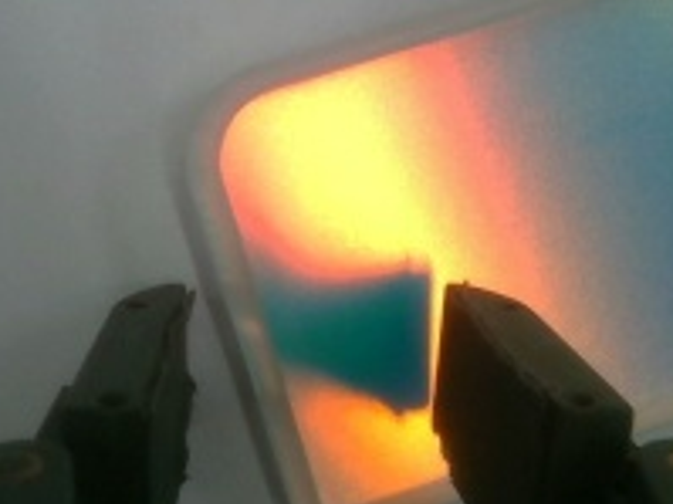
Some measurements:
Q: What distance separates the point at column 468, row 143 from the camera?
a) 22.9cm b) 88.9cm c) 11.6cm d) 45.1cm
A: c
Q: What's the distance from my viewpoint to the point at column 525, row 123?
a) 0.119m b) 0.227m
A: a
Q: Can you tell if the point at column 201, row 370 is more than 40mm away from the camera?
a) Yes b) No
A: a
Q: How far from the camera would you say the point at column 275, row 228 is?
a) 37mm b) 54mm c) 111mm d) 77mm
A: c
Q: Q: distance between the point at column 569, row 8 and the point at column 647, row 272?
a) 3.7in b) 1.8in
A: b
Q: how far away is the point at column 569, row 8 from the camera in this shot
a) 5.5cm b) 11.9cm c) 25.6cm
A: b
